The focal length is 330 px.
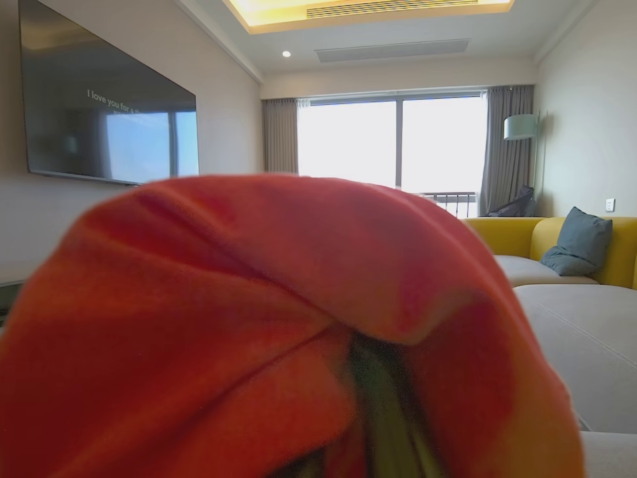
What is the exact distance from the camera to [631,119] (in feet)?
6.067

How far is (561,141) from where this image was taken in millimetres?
2745

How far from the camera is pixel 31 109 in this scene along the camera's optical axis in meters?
1.469

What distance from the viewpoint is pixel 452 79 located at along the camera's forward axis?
12.117ft

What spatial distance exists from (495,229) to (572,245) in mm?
941

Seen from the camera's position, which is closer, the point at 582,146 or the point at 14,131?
the point at 14,131

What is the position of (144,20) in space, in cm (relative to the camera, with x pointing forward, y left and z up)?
(228.8, 117.3, 147.8)

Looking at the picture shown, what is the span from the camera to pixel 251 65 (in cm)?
378.0

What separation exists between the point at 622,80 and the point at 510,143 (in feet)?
5.149

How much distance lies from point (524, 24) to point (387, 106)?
159.2 cm

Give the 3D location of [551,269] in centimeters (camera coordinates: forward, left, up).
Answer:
(172.7, -129.0, -17.0)

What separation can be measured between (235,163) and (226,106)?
55.2 cm

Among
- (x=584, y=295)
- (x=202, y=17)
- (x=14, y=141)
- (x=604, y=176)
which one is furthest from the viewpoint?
(x=202, y=17)

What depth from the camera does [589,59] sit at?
2349mm

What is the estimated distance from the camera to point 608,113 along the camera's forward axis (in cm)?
208.9

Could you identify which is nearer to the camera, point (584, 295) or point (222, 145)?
point (584, 295)

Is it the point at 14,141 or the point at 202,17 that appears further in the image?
the point at 202,17

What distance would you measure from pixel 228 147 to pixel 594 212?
3102 millimetres

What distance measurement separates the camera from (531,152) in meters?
3.404

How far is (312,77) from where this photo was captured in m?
4.035

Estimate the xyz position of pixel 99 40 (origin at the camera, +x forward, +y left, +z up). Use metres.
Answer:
(1.798, 1.159, 1.054)

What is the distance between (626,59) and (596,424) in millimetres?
2368

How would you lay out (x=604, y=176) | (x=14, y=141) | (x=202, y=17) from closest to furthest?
(x=14, y=141) < (x=604, y=176) < (x=202, y=17)
